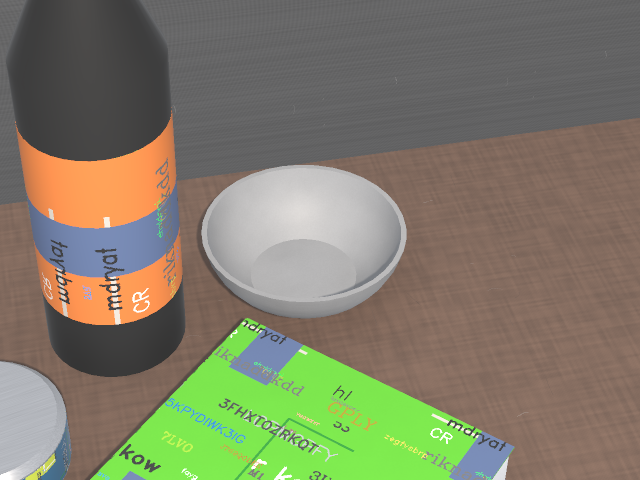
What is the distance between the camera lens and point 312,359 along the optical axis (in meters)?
0.759

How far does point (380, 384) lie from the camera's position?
747 mm

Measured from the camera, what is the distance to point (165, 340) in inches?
30.99

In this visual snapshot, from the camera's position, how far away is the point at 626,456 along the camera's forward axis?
0.751 metres

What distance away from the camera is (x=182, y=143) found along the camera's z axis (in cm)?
116.7

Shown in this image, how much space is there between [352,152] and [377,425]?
515 millimetres

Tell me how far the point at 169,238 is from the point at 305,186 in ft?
0.452

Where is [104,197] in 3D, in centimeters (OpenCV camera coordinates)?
(-10.4, -2.0, 70.1)

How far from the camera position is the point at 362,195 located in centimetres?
85.3

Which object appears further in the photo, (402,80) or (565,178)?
(402,80)

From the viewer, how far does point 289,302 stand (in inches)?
30.58

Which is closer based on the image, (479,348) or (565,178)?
(479,348)

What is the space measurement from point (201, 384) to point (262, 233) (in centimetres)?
14.0

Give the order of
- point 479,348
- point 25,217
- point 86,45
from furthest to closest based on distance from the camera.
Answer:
point 25,217, point 479,348, point 86,45

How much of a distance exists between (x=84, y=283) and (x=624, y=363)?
296 mm

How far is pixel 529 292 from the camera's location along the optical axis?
840 millimetres

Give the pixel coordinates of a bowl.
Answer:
[303, 239]

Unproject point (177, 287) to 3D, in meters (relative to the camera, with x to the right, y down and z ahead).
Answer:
(-0.076, 0.025, 0.778)
